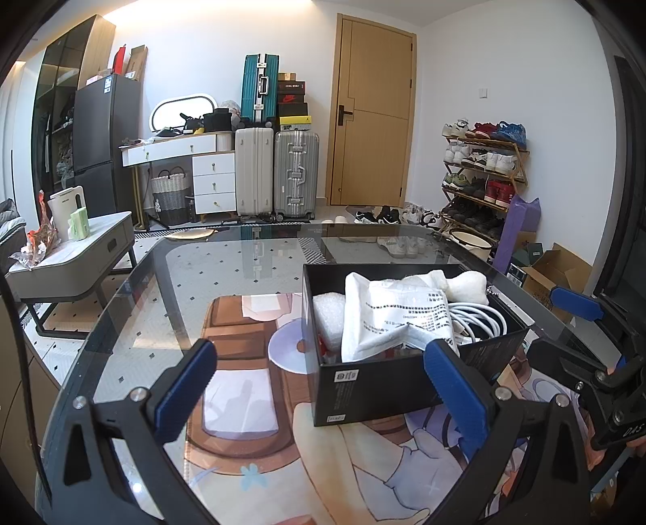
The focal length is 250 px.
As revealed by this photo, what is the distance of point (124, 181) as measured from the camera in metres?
1.526

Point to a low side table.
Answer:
(72, 254)

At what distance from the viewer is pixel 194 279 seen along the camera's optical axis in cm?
33.5

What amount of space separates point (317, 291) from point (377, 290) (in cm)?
6.5

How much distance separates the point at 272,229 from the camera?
551mm

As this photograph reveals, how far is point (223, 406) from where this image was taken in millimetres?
161

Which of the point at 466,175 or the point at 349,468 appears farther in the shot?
the point at 466,175

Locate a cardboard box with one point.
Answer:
(553, 270)

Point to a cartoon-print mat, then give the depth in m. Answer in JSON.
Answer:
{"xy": [242, 404], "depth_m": 0.166}

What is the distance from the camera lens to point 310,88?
6.217 ft

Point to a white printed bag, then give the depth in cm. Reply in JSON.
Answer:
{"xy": [387, 319], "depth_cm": 15.2}

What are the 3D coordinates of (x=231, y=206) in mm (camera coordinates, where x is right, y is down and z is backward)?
(-721, -501, -1852)

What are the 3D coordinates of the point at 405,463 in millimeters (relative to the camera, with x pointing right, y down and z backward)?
(59, 136, -127)

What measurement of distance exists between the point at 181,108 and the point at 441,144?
2.421 metres

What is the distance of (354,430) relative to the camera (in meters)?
0.154

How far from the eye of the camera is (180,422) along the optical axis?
62mm

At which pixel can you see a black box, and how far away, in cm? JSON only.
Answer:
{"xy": [379, 387], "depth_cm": 13.9}

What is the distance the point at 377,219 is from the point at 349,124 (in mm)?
1027

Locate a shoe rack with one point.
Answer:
[480, 173]

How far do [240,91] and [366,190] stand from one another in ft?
5.371

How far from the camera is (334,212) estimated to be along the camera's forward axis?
7.518 feet

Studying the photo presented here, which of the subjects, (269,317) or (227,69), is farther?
(227,69)

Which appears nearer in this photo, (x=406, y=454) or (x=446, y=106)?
(x=406, y=454)
